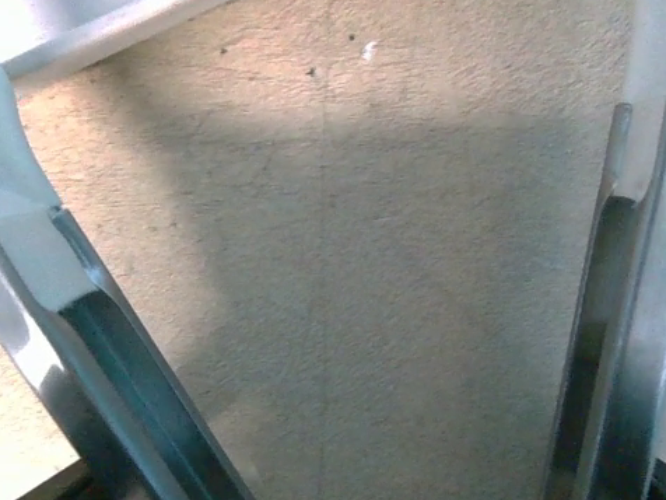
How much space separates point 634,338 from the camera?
6.1 cm

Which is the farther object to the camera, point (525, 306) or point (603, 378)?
point (525, 306)

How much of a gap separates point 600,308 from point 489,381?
0.092 feet

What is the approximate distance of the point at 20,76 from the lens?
0.301ft

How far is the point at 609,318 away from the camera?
2.67 inches

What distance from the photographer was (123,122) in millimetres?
96

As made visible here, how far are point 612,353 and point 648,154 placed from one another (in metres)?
0.025

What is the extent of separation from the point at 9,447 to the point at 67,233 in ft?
0.174

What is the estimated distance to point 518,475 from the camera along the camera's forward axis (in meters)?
0.093

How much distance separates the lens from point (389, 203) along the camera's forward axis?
9.3cm

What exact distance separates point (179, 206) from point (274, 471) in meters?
0.049

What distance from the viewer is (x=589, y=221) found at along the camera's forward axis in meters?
0.090

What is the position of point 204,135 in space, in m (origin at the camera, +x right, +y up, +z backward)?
(-0.022, 0.019, -0.095)

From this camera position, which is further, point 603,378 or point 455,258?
point 455,258

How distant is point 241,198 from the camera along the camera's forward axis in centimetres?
9.5

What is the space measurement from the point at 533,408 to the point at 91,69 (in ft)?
0.311

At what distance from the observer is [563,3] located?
9.0 centimetres

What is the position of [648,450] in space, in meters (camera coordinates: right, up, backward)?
(0.037, -0.024, -0.061)

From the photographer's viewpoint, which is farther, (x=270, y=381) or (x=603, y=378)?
(x=270, y=381)

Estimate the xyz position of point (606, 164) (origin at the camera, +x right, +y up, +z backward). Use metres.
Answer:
(0.042, 0.013, -0.084)
